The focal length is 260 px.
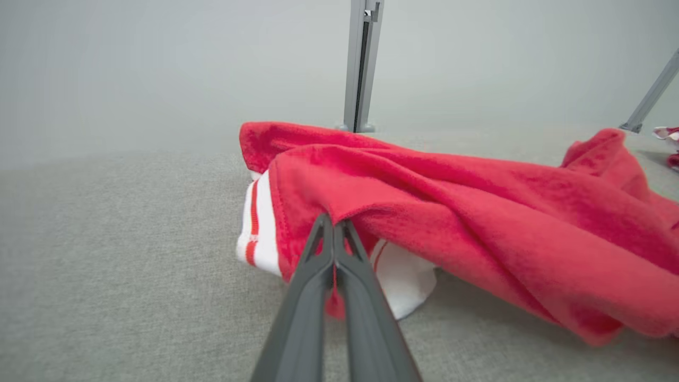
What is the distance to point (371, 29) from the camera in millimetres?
561

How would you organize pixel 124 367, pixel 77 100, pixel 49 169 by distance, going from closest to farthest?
1. pixel 124 367
2. pixel 49 169
3. pixel 77 100

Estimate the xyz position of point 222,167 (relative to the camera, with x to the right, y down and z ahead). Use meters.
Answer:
(-0.125, -0.038, 0.278)

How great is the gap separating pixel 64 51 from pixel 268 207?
25.93 inches

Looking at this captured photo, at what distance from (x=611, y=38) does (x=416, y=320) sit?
101.5cm

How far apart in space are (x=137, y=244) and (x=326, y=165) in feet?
0.500

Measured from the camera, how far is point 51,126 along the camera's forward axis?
21.30 inches

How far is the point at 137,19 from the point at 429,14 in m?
0.585

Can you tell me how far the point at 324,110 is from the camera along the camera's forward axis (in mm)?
655

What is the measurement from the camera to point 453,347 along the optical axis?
139 millimetres

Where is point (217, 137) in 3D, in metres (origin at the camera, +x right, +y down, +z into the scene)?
(-0.301, -0.162, 0.640)

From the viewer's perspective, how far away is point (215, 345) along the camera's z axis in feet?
0.444

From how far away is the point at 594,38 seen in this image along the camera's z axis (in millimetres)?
657

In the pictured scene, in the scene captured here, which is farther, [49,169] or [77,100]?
[77,100]

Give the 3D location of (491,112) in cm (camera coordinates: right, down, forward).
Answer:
(44.5, -26.5, 75.2)

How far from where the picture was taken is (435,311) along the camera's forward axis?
15.4 cm

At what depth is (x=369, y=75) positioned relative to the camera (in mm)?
621

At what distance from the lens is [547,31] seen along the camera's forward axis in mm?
625

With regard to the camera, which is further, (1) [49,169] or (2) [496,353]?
(1) [49,169]

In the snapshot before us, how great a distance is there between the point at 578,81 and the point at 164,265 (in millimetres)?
1074

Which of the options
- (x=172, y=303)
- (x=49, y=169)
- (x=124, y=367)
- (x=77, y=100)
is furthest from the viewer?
(x=77, y=100)

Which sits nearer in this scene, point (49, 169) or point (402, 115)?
point (49, 169)

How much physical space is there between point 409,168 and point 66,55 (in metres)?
0.701
